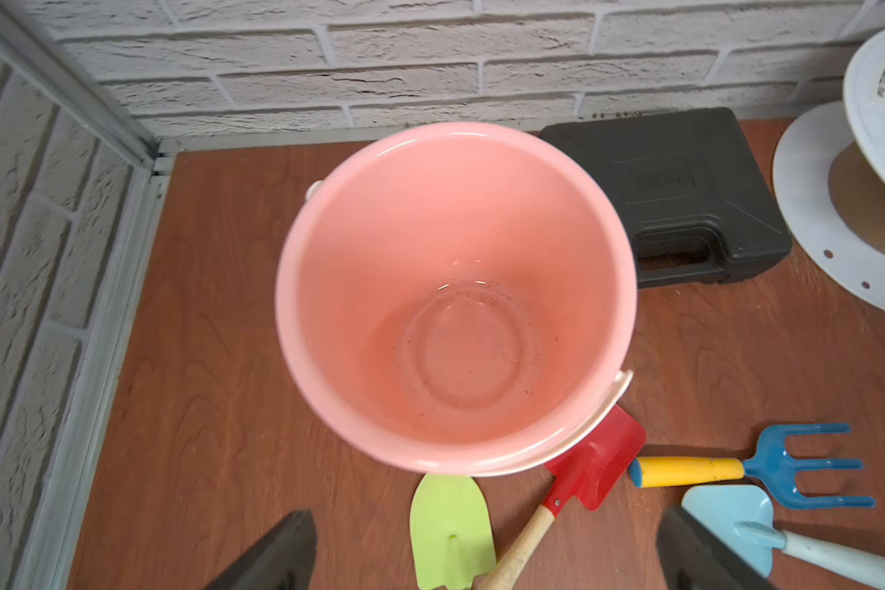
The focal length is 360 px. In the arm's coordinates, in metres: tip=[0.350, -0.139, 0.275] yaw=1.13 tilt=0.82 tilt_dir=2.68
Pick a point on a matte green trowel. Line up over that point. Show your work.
Matte green trowel: pixel (451, 530)
Where the gripper would land: (482, 472)
Offset right in the picture ≈ -0.028 m
Offset up in the picture ≈ -0.046 m
Picture right, in the arm's axes = (cos(yaw), sin(yaw)) = (cos(1.13), sin(1.13)) = (0.427, 0.904)
Picture up, in the arm's axes = (-sin(yaw), cos(yaw)) = (-0.904, 0.427)
Move = offset right · picture right + offset up · picture up = -0.028 · (0.427, 0.904) + (-0.046) · (-0.904, 0.427) = (0.030, -0.045) m
Target = tip + move = (0.350, -0.139) + (0.030, -0.045) = (0.380, -0.184) m
Distance to move = √(0.030² + (-0.045)²) = 0.054 m
Lined up already (within 0.02 m)? 0.054 ≥ 0.02, so no
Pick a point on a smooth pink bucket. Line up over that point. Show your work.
Smooth pink bucket: pixel (455, 287)
Where the gripper would land: (482, 472)
Offset right in the picture ≈ -0.030 m
Offset up in the picture ≈ 0.181 m
Picture right, in the arm's axes = (cos(yaw), sin(yaw)) = (cos(1.13), sin(1.13)) = (0.427, 0.904)
Picture up, in the arm's axes = (-sin(yaw), cos(yaw)) = (-0.904, 0.427)
Move = offset right · picture right + offset up · picture up = -0.030 · (0.427, 0.904) + 0.181 · (-0.904, 0.427) = (-0.176, 0.050) m
Target = tip + move = (0.350, -0.139) + (-0.176, 0.050) = (0.174, -0.089) m
Distance to move = √((-0.176)² + 0.050²) = 0.183 m
Lined up already (within 0.02 m)? 0.183 ≥ 0.02, so no
